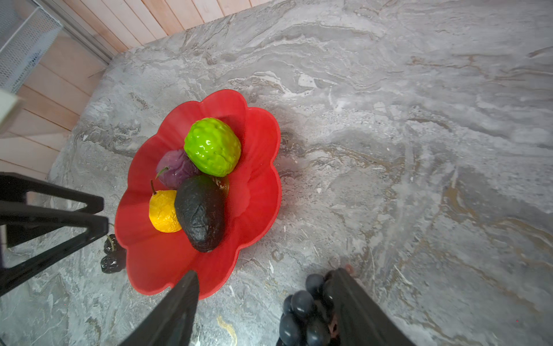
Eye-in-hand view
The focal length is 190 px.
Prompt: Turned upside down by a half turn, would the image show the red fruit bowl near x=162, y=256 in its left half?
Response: No.

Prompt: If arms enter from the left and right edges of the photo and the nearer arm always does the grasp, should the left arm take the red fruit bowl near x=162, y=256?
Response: Yes.

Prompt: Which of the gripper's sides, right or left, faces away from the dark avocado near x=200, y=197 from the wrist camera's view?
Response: Right.

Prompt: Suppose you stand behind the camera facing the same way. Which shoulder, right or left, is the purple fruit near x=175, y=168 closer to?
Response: Left.

